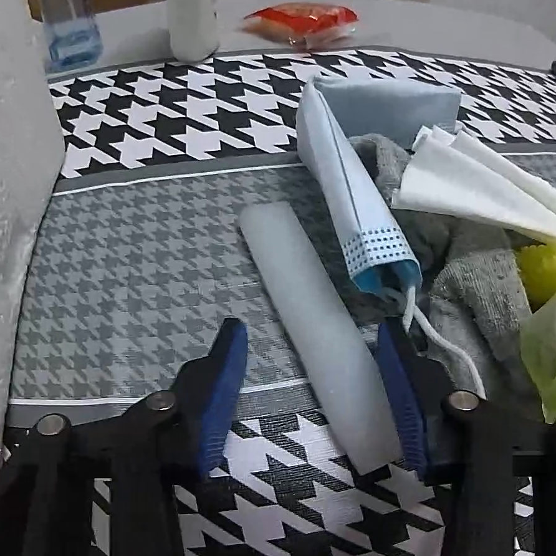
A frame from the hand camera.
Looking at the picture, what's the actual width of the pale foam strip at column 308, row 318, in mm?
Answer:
Looks like 23 mm.
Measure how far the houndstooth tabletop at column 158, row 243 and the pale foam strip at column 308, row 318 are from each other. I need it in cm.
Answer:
Close to 7.1 cm.
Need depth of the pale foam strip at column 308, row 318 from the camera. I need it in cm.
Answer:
About 13.0 cm.
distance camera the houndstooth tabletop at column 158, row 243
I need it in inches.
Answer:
About 6.0 in.
